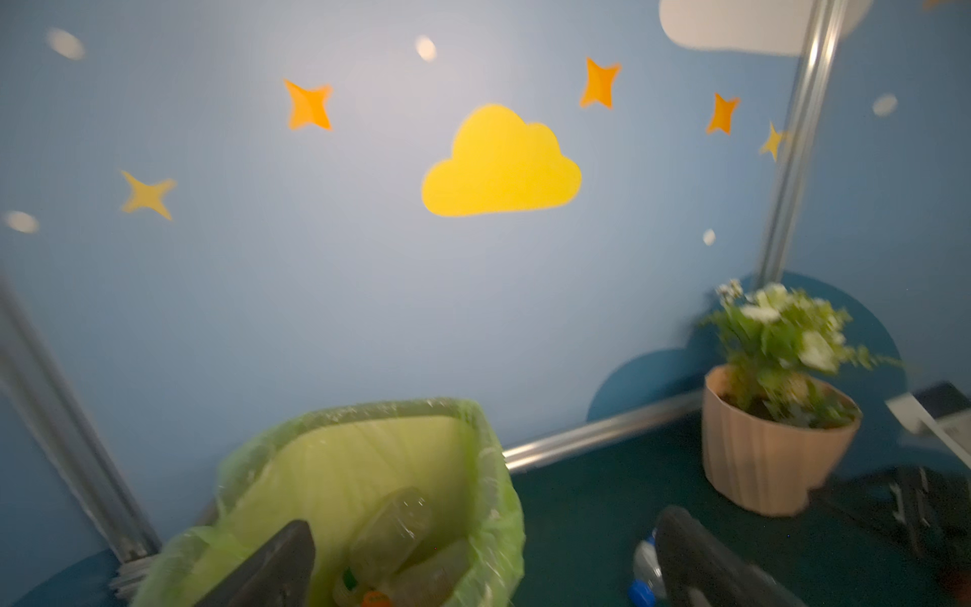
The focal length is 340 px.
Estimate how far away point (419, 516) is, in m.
0.420
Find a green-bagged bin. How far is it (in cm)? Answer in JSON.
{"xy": [318, 471], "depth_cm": 39.3}
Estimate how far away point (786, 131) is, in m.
0.605
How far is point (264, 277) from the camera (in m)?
0.427
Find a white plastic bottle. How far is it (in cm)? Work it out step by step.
Pixel: (396, 529)
Edge pixels: (359, 532), (400, 566)
Apparent size = √((400 - 359)² + (566 - 532)²) = 53 px
True size ≈ 6.4 cm
Depth = focal length · true size / apparent size = 340 · 6.4 / 53 = 41.1 cm
